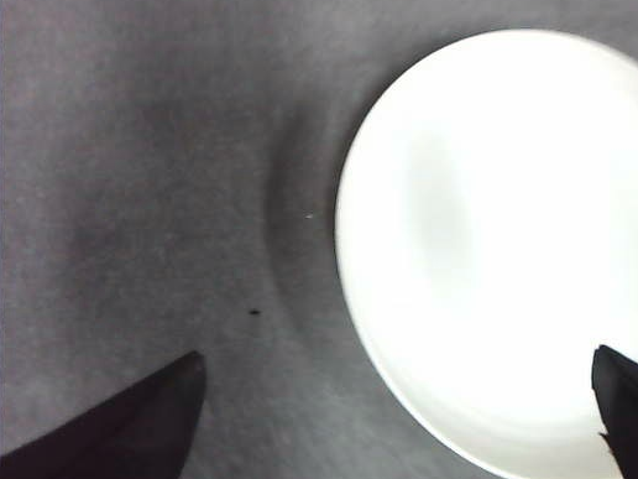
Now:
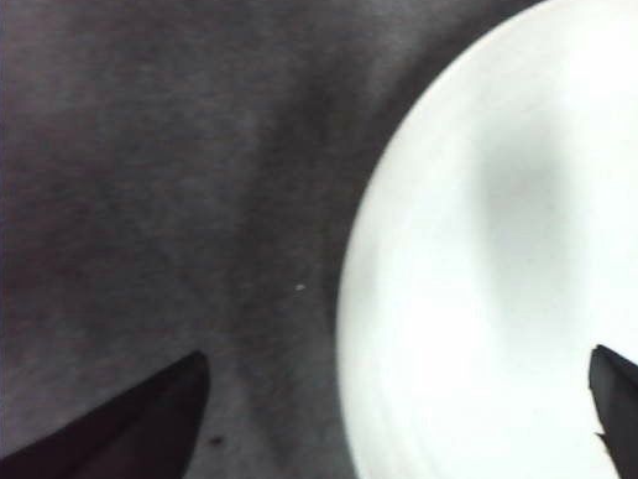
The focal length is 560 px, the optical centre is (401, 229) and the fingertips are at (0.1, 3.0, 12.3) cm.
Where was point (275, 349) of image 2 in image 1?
[293, 255]
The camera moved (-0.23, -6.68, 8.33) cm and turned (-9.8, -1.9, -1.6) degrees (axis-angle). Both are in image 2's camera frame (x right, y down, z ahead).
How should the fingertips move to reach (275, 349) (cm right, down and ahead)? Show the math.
In image 1: (293, 255)
Lens distortion: small
With the camera's turn undone = (293, 255) rotated by (9.8, 1.9, 1.6) degrees = (312, 156)
Parallax in y = 156 - 349 = -193 px
Pixels from centre = 156 - 229 = -73 px
Depth = (focal length * move down - pixels from centre * move ahead) / parallax = (560 * (-6.68) - (-73) * 8.33) / (-193) = (-3740.8 - (-608.09)) / (-193) = -3132.71 / (-193) = 16.2 cm
Right of the camera = (x - centre x) * depth / focal length = (275 - 401) * 16.2 / 560 = -3.6 cm
Down from the camera = (y - centre y) * depth / focal length = (349 - 229) * 16.2 / 560 = 3.5 cm
From the fingertips = (right, down, depth) - fingertips = (-3.6, 3.5, 16.2) - (0.1, 3.0, 12.3) = (-3.7, 0.5, 3.9) cm
Would closing now pinch that exact spot? no
